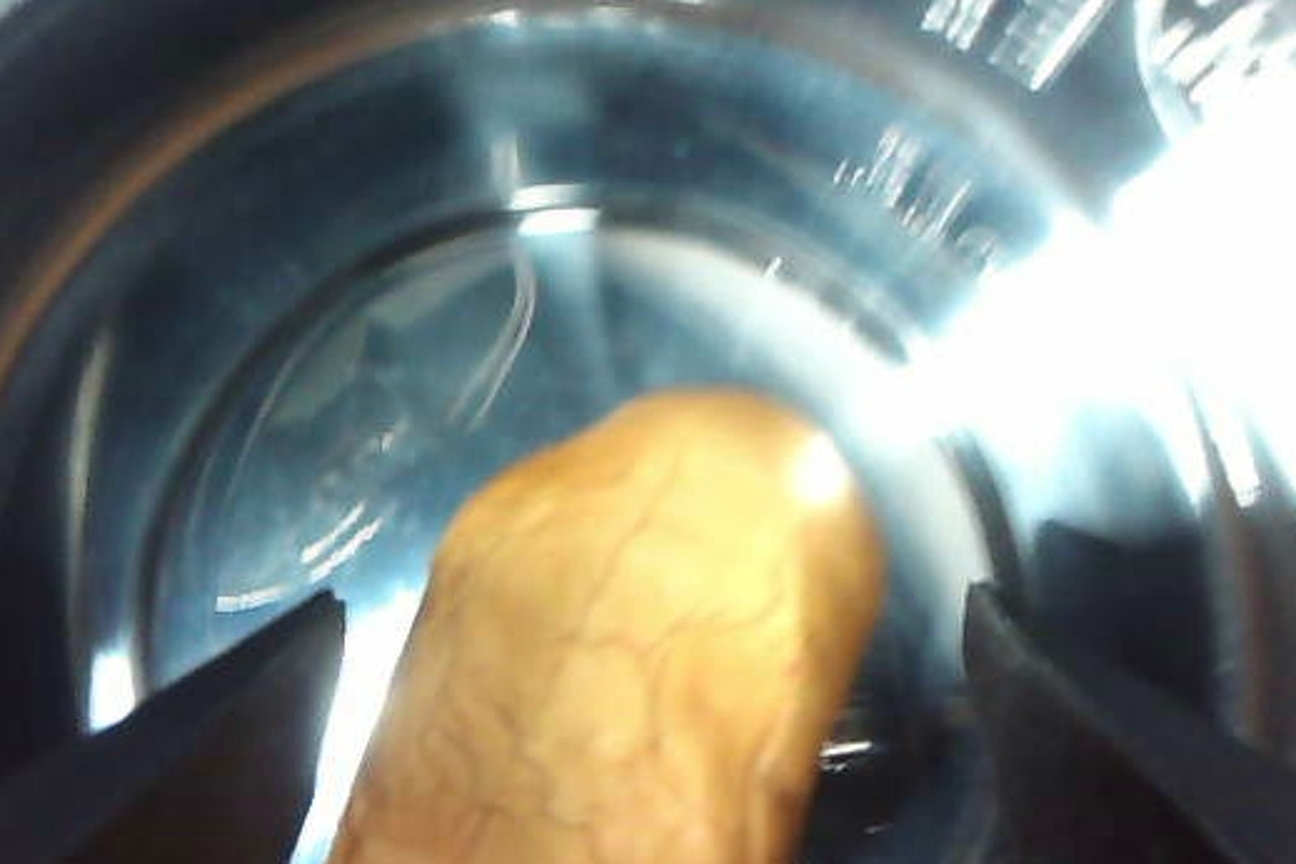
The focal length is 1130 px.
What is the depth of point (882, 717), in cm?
16.9
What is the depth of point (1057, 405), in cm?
16.1
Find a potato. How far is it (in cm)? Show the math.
Pixel: (625, 675)
Edge pixels: (412, 639), (815, 767)
Apparent size = sqrt((815 - 412)^2 + (767 - 639)^2) = 423 px
Physical size: about 4.2 cm
Distance = focal length * physical size / apparent size = 1130 * 4.2 / 423 = 11.2 cm
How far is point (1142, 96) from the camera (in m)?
0.124
